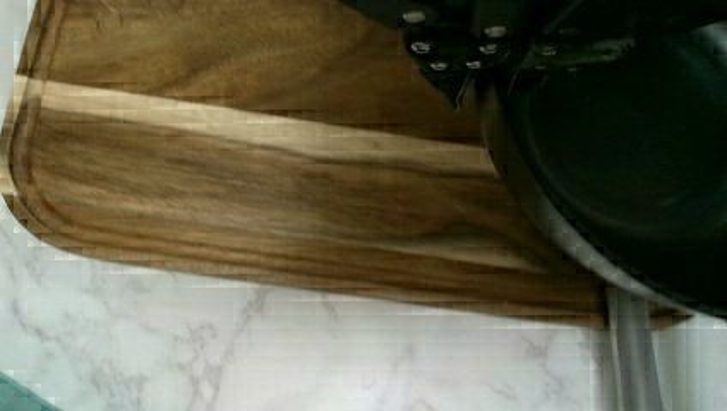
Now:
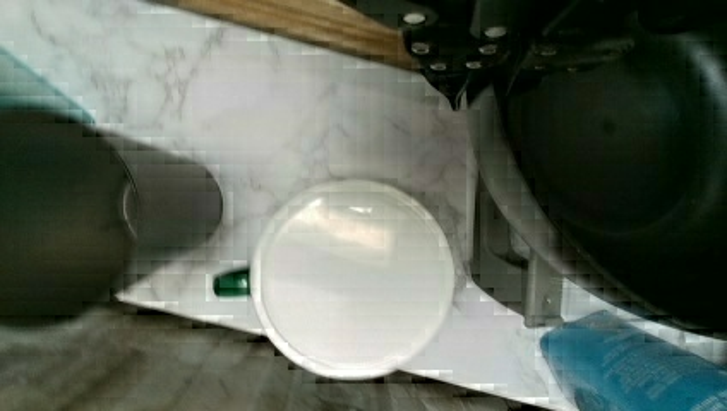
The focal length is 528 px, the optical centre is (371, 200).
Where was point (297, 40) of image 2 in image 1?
[354, 295]
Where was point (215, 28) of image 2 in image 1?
[254, 291]
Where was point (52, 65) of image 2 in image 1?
[38, 367]
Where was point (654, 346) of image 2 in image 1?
out of view
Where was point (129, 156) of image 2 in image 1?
out of view
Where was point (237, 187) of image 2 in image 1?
out of view
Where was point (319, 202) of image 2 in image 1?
out of view
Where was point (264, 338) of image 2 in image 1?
out of view
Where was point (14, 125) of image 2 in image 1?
out of view
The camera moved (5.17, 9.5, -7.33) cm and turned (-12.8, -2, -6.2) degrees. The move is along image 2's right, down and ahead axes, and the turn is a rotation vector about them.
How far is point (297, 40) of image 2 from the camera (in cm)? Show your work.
Same point in image 1: (354, 295)
Lens distortion: small
Without the rotation = (354, 295) rotated by (12.8, 2, 6.2) degrees = (369, 175)
Parallax in y = 175 − 40 = 135 px
Pixels from centre = 175 − 200 = -25 px
Depth = (focal length × move down − pixels from centre × move ahead) / parallax = (528 × 9.5 − (-25) × (-7.33)) / 135 = (5016 − 183.25) / 135 = 4832.75 / 135 = 35.8 cm
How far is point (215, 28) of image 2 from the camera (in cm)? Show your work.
Same point in image 1: (254, 291)
Lens distortion: small
Without the rotation = (254, 291) rotated by (12.8, 2, 6.2) degrees = (272, 160)
Parallax in y = 160 − 28 = 132 px
Pixels from centre = 160 − 200 = -40 px
Depth = (focal length × move down − pixels from centre × move ahead) / parallax = (528 × 9.5 − (-40) × (-7.33)) / 132 = (5016 − 293.2) / 132 = 4722.8 / 132 = 35.8 cm
